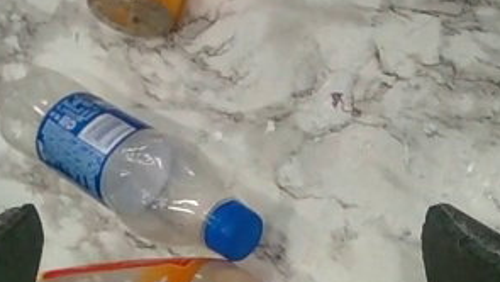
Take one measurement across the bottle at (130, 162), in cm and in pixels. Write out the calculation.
Actual size ≈ 5.2 cm
Opposite edges: (104, 203), (153, 129)
Size in the image = √((153 − 104)² + (203 − 129)²) = 89 px
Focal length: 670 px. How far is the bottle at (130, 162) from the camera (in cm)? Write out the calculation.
Distance = focal length × actual size / size in the image = 670 × 5.2 / 89 = 39.1 cm
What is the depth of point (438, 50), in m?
0.368
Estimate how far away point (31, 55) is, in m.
0.574
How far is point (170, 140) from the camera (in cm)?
39.8
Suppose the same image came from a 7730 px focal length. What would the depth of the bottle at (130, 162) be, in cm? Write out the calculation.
Distance = focal length × actual size / size in the image = 7730 × 5.2 / 89 = 451.6 cm
